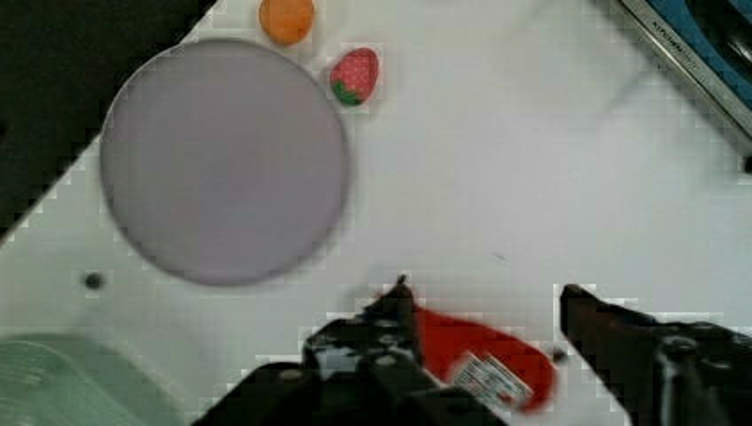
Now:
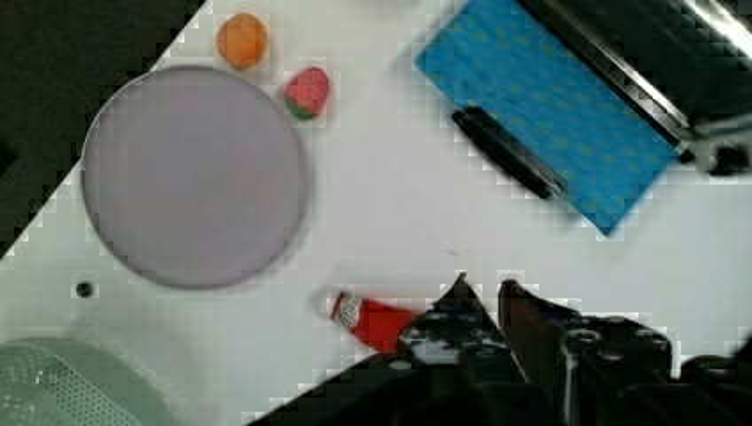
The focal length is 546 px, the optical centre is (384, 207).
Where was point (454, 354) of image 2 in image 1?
on the gripper
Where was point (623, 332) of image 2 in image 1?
on the gripper
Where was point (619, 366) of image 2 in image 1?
on the gripper
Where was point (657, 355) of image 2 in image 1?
on the gripper
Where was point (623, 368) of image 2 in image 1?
on the gripper
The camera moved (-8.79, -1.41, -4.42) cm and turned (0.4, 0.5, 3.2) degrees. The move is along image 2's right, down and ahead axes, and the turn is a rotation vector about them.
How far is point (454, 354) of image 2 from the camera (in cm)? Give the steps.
Match in image 1: it moves with the camera, so can't triangulate
Depth ≈ 11.2 cm
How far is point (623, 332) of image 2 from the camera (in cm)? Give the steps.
Match in image 1: it moves with the camera, so can't triangulate
Depth ≈ 13.0 cm
